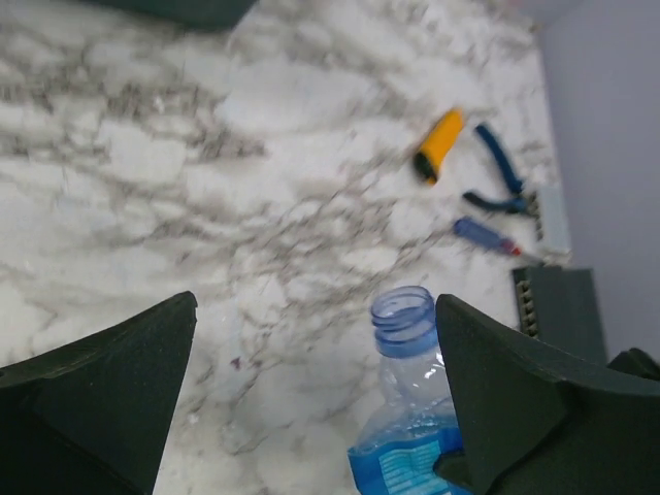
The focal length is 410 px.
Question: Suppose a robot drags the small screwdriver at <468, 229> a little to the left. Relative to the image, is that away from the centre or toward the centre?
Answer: toward the centre

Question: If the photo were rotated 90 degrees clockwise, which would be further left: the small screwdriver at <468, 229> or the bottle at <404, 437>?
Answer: the bottle

